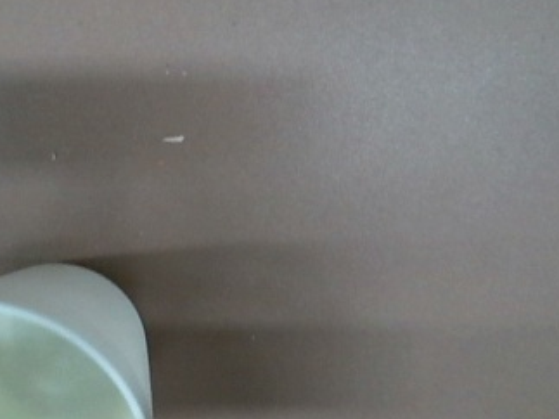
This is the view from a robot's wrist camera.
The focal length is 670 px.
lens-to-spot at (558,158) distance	21.7 cm
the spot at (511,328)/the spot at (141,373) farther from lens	the spot at (511,328)
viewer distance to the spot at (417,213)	21.7 cm
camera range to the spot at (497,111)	21.4 cm
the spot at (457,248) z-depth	21.9 cm
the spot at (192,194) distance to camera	21.2 cm
